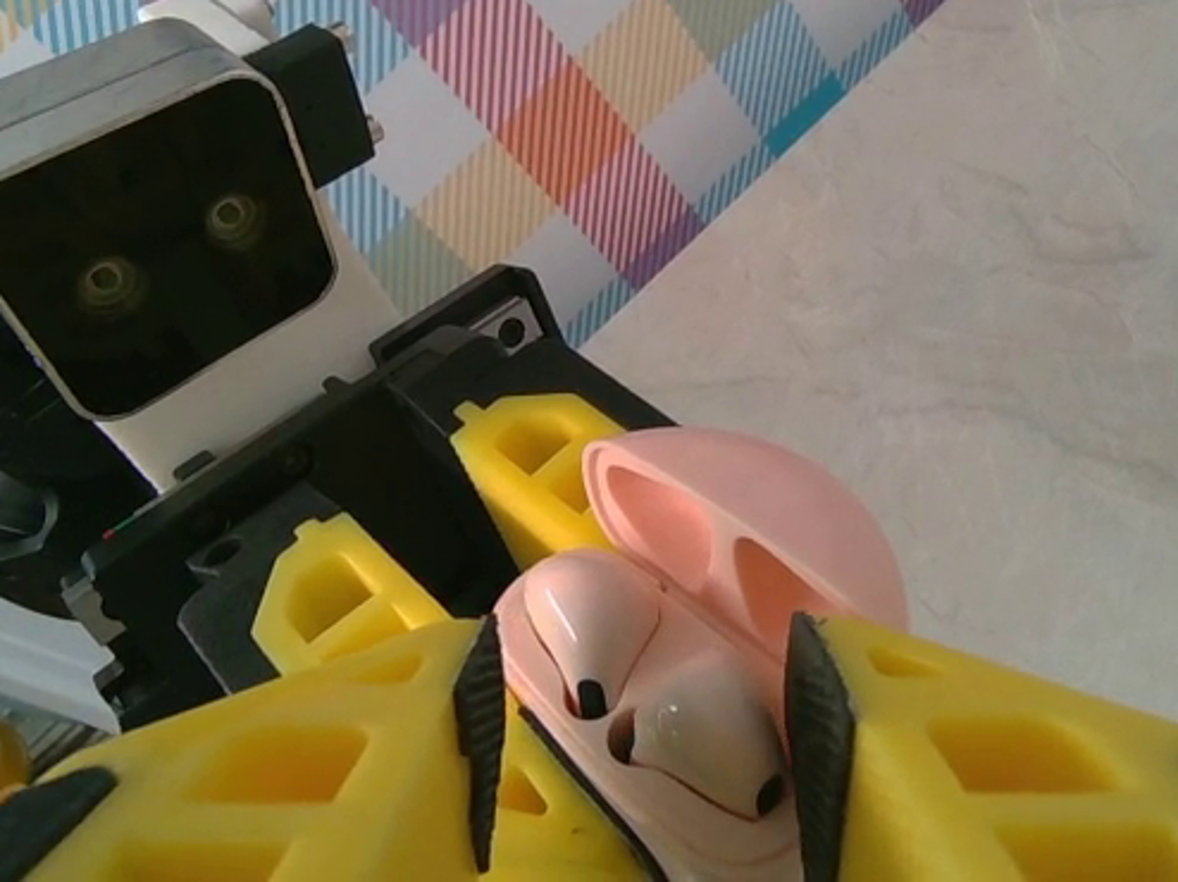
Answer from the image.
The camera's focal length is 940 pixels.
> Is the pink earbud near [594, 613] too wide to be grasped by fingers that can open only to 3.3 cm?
no
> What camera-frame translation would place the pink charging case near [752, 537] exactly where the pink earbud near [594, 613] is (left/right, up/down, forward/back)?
1.6 cm to the left, 1.0 cm down, 0.5 cm forward
